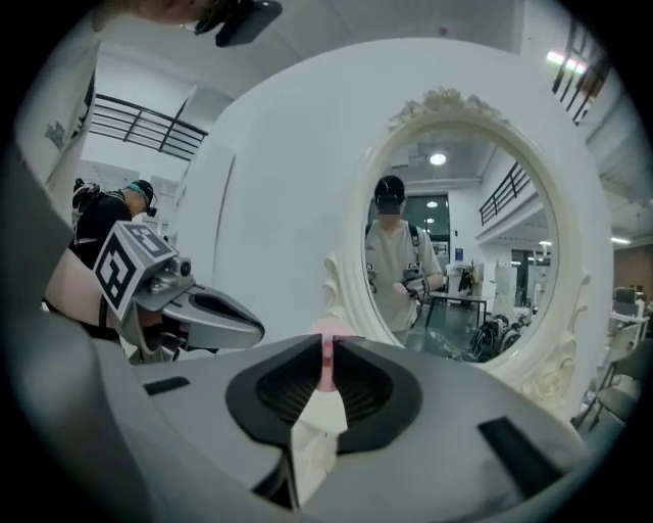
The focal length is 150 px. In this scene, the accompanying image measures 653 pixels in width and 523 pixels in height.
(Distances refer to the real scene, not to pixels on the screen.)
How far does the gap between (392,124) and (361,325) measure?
48.7 centimetres

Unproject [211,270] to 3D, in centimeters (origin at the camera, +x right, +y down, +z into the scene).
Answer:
(-76.1, 7.6, 88.0)

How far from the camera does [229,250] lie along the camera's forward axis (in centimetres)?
79.1

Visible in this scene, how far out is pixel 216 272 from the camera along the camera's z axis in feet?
2.881

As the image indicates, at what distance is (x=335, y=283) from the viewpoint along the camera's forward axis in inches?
14.39

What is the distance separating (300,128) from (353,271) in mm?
655

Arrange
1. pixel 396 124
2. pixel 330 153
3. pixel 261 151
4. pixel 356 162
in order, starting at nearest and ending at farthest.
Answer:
pixel 396 124, pixel 356 162, pixel 330 153, pixel 261 151

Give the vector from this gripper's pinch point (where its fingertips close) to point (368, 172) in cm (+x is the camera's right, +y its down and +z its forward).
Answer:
(10.7, -26.0, 22.9)

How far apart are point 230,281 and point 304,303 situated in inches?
21.56

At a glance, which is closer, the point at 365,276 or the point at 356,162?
the point at 365,276

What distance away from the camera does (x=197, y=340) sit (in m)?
0.110

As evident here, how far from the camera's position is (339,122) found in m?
0.441

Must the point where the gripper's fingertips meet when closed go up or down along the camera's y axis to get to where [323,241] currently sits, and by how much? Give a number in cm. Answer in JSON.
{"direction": "up", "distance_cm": 10.2}

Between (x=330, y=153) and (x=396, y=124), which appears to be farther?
(x=330, y=153)

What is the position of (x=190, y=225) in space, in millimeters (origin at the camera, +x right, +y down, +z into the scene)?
(-819, -200, 736)

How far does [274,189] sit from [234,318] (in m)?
0.583

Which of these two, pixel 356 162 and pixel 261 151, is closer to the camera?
pixel 356 162

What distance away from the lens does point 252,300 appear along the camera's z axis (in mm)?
628

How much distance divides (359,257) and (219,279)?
90.7 centimetres

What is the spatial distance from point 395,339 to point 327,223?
34.8 cm

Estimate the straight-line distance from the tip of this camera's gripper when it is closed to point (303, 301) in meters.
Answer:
0.380

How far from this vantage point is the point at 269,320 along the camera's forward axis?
55.7 cm

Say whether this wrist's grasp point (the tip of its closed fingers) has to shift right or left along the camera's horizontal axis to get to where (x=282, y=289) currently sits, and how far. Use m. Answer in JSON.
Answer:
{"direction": "left", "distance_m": 0.152}

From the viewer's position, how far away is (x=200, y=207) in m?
0.773

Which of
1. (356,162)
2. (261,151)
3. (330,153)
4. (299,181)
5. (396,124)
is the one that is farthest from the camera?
(261,151)

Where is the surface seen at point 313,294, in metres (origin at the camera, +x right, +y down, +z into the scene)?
(-0.040, 0.108, 0.452)

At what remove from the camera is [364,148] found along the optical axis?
0.386 m
